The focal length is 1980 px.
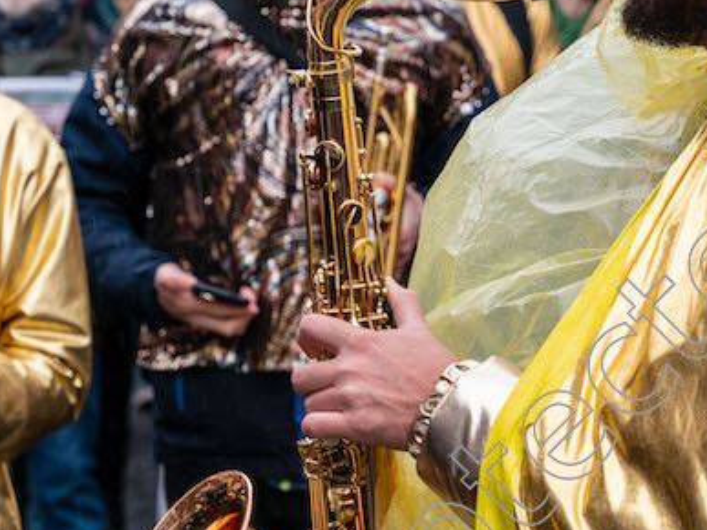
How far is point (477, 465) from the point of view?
222 centimetres

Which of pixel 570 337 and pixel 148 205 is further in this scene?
pixel 148 205

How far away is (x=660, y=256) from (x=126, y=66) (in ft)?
6.56

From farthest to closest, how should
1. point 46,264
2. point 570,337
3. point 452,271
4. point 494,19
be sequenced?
point 494,19, point 46,264, point 452,271, point 570,337

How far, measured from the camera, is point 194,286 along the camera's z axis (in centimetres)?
375

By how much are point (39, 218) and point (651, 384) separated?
1.68 m

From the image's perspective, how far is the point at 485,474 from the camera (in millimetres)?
2191

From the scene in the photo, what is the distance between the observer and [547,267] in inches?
96.9

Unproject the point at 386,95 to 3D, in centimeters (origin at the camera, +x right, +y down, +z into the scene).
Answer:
(6, -33, 392)

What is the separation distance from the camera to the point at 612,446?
2.13 metres

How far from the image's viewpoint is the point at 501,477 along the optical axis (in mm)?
2172

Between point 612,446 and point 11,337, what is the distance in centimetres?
164

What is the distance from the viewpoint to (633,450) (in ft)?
6.98

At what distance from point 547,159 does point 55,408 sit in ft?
4.17

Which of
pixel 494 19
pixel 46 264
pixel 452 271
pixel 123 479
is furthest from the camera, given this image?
pixel 123 479

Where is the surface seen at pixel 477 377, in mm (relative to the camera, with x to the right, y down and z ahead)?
(143, 130, 2280)

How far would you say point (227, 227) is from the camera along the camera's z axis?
3890 millimetres

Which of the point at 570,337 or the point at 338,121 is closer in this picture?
the point at 570,337

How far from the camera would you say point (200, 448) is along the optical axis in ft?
12.7

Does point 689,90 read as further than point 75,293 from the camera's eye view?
No

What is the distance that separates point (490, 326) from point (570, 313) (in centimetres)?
25

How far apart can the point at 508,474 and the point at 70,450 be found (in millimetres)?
4129

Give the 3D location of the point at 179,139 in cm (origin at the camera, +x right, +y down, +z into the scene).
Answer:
(-34, -25, 394)
